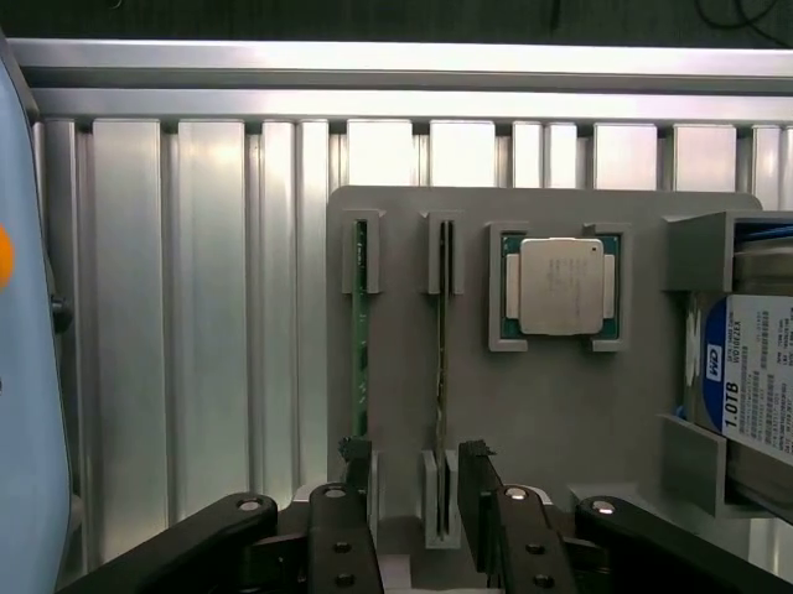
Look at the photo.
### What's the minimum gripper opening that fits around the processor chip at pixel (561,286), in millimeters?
It measures about 37 mm.

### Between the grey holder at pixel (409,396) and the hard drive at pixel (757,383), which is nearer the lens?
The hard drive sits closer.

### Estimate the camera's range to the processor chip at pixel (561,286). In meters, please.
The depth is 0.216 m.

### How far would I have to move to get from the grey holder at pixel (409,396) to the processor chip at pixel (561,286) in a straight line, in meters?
I get 0.085 m.

